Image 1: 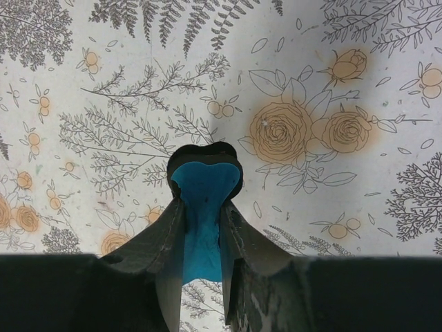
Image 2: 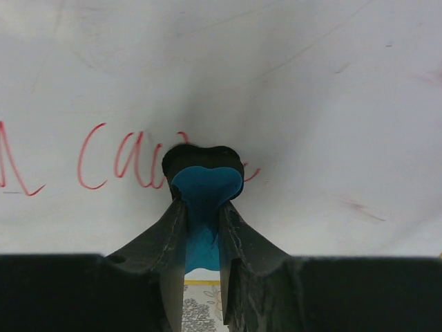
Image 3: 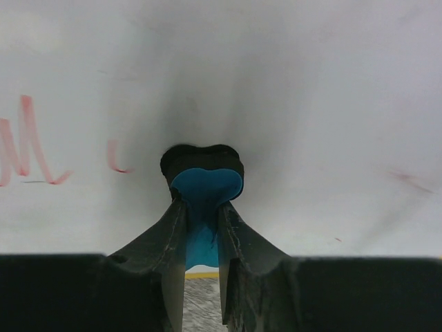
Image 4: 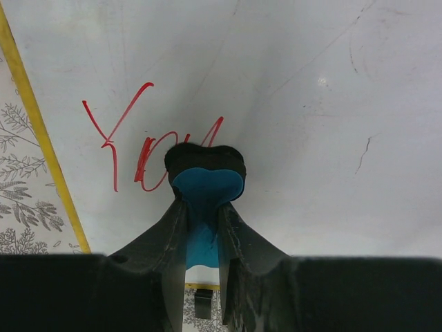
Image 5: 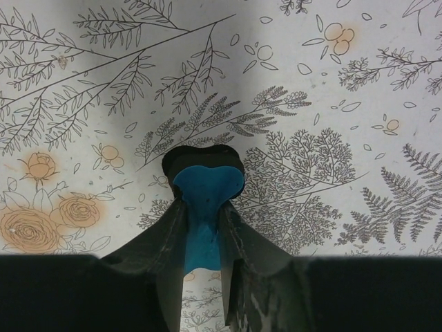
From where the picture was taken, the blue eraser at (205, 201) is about 13.5cm away.
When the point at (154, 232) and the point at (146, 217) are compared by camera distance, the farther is the point at (146, 217).
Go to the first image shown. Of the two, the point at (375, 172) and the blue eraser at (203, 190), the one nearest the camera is the blue eraser at (203, 190).
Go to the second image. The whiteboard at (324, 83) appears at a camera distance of 12.3cm.
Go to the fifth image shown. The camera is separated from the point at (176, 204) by 12.8cm.
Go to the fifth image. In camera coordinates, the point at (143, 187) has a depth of 19.2cm.
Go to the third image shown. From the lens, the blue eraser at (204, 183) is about 13.0cm away.
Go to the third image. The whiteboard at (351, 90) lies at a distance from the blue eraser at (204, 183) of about 7.3cm.
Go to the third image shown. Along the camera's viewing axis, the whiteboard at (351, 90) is 12.8cm out.
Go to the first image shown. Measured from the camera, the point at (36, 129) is 25.5cm away.
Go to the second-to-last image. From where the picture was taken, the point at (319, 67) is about 11.5cm away.
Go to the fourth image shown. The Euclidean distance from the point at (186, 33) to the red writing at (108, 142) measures 6.1cm.
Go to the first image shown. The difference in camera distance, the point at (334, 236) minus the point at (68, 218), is -5.9cm.
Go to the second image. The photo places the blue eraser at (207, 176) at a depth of 12.9cm.
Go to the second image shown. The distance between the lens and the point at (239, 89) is 12.5cm.
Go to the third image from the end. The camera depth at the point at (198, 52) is 11.4cm.
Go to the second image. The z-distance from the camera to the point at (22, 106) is 13.3cm.
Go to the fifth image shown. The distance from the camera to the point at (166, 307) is 8.6cm.
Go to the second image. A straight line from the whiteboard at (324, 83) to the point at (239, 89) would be 3.4cm long.
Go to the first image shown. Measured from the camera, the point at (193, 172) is 12.9cm away.
